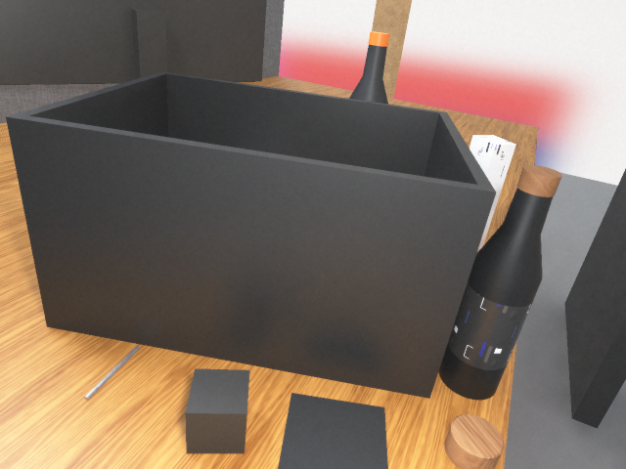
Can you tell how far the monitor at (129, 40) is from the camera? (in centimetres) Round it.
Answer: 86 centimeters.
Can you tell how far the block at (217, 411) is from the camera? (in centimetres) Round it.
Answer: 35 centimeters.
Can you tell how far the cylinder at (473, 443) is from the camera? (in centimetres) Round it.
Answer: 38 centimeters.
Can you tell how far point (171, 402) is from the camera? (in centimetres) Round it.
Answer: 41 centimeters.
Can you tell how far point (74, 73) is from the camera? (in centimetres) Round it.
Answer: 83 centimeters.
